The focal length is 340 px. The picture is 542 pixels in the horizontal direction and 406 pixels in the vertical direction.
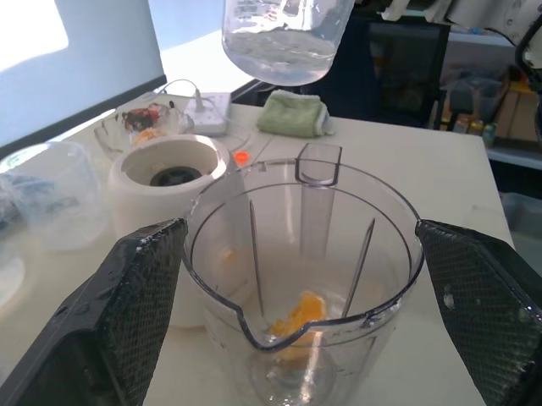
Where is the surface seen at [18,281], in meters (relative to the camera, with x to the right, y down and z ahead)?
(-0.275, 0.086, 0.367)

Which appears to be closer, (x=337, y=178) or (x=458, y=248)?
(x=458, y=248)

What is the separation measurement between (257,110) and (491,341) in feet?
2.419

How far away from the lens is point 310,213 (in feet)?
0.823

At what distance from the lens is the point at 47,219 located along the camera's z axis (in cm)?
39.1

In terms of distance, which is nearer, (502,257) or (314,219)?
(502,257)

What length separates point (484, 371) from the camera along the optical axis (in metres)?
0.068

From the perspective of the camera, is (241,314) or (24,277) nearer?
(241,314)

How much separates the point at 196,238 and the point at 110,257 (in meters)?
0.125

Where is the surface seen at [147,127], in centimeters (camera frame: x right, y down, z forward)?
(-23.2, -14.6, 64.2)

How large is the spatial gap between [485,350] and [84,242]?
44.0 centimetres

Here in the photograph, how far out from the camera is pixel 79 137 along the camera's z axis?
0.639 m

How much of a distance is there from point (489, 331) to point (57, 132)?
90.0 centimetres

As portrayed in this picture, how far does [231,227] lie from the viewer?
235 millimetres

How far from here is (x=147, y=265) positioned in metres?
0.071

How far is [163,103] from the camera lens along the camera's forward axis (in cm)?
77.2

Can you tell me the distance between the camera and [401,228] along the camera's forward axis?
188 mm

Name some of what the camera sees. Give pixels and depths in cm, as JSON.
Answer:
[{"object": "orange segment", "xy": [296, 313], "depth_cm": 28.4}]
